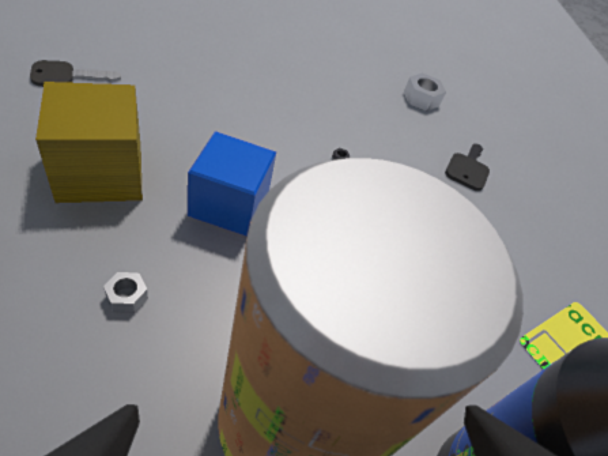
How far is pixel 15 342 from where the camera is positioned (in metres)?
0.20

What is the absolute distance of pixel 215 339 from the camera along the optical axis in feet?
0.71

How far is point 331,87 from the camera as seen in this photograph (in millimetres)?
361

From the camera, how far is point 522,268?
0.925 ft

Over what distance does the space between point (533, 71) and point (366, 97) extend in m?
0.19

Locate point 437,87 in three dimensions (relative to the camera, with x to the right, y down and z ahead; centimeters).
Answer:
(10.1, -10.6, 36.7)

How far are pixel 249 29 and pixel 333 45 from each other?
0.07 meters

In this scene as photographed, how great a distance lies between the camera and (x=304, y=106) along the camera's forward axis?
34.0cm

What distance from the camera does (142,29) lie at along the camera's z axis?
36.2 cm

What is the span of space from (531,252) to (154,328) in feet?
0.72

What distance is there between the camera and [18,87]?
0.30 meters

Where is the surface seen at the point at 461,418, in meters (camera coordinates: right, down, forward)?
(0.071, 0.086, 0.216)

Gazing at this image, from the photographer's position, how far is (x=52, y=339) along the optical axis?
0.20m
